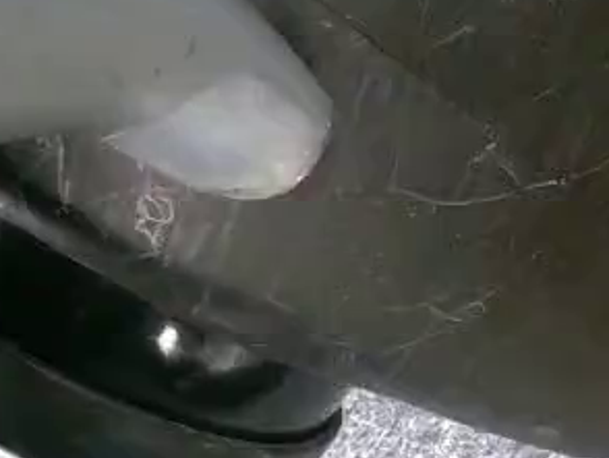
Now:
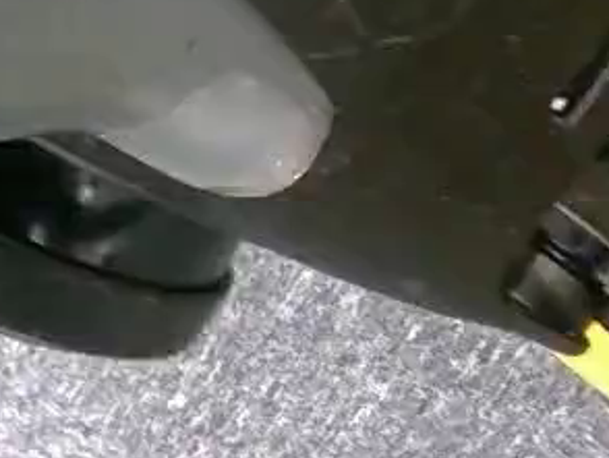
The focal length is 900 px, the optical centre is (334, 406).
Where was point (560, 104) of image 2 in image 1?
out of view
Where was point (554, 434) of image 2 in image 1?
out of view
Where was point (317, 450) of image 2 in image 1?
out of view
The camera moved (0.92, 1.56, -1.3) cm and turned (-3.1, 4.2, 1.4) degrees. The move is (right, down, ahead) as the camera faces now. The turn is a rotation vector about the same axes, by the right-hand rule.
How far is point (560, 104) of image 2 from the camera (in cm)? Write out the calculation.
Same point in image 1: out of view, so can't triangulate
Depth ≈ 15.5 cm
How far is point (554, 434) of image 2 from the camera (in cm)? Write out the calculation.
Same point in image 1: out of view, so can't triangulate
Depth ≈ 46.5 cm
